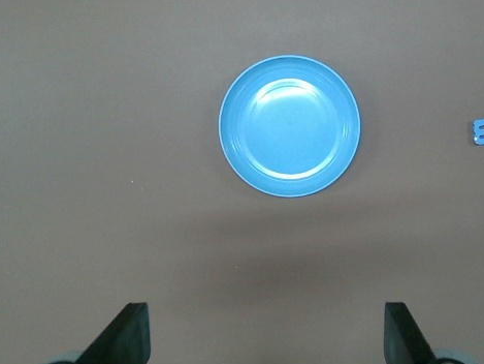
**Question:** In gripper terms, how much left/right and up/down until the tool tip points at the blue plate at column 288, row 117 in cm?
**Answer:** Needs 0.3 cm to the right and 8.8 cm up to point at the blue plate at column 288, row 117.

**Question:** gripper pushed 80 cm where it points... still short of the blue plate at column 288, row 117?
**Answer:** No.

